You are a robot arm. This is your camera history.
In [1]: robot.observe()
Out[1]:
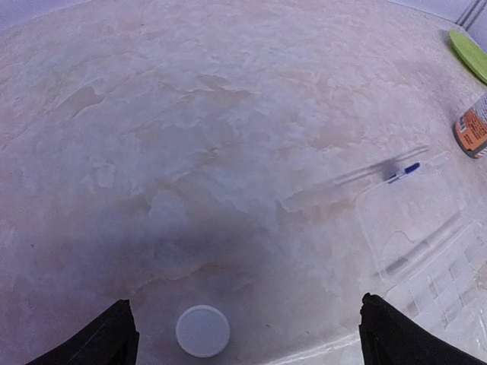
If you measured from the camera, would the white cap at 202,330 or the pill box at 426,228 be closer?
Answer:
The white cap.
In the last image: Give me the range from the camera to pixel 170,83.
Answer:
~20.4 centimetres.
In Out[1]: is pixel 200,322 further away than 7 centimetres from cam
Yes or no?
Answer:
Yes.
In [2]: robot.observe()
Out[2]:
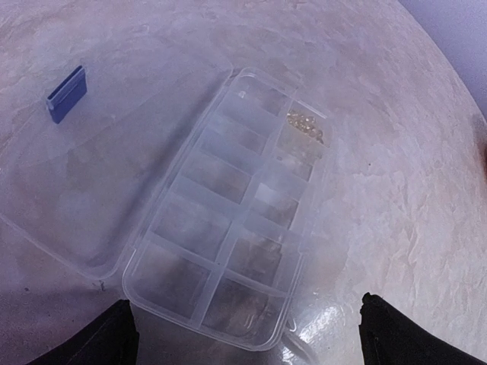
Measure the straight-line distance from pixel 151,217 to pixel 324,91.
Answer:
~14.2 centimetres.
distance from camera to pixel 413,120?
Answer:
~21.2 centimetres.
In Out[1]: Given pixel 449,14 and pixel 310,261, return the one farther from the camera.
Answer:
Pixel 449,14.
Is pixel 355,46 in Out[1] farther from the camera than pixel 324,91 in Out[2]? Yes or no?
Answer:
Yes.
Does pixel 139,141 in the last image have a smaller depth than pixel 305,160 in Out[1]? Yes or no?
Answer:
Yes.
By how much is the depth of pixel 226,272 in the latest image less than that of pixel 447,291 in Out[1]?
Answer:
4.4 centimetres.
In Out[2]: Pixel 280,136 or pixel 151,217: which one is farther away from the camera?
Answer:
Pixel 280,136.
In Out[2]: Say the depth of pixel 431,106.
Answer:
~24.0 centimetres.
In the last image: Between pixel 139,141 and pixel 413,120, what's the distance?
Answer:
~22.9 centimetres.
